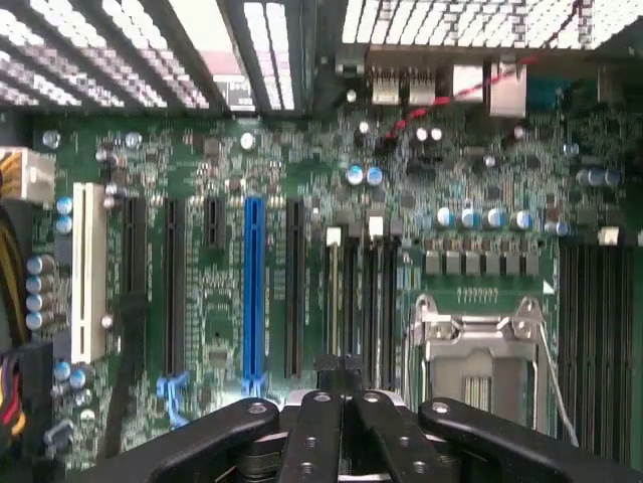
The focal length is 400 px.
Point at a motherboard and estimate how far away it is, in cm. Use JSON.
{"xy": [271, 246], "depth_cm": 20.4}
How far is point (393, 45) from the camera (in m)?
0.169
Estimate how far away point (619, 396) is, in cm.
20.6
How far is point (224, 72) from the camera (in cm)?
15.6
